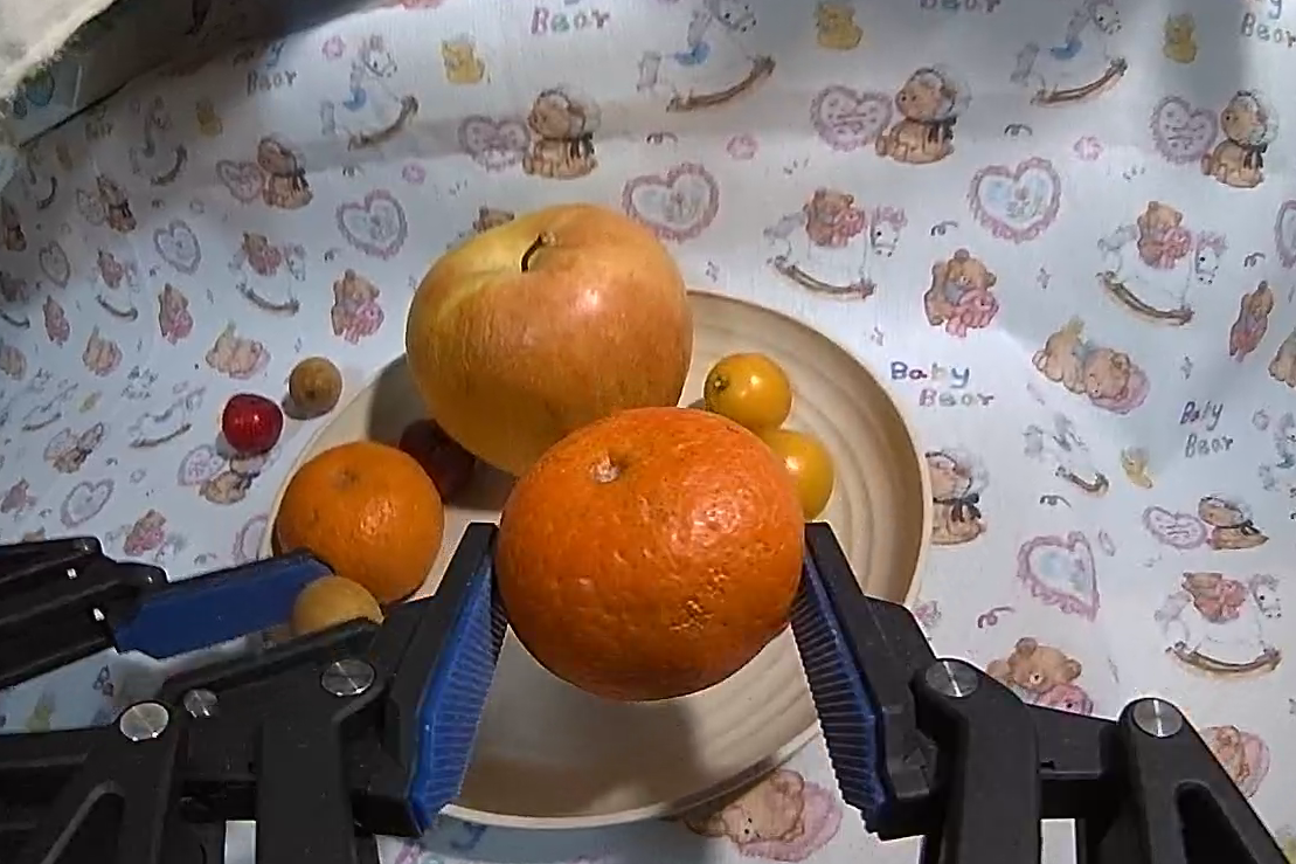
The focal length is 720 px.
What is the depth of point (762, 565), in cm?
9.5
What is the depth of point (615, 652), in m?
0.09
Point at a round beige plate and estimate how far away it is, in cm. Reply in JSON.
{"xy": [561, 754], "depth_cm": 15.4}
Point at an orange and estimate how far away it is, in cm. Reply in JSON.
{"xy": [651, 544], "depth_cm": 9.3}
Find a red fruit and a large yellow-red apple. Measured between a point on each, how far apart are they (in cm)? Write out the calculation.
Red fruit: at (444, 460), depth ≈ 22.0 cm
Large yellow-red apple: at (554, 322), depth ≈ 18.0 cm
Gap in the image plane ≈ 5.8 cm
Depth gap = 22.0 − 18.0 = 4.0 cm
Distance = √(gap in the image plane² + depth gap²) = √(5.8² + 4.0²) = 7.0 cm
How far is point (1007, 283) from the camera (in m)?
0.25
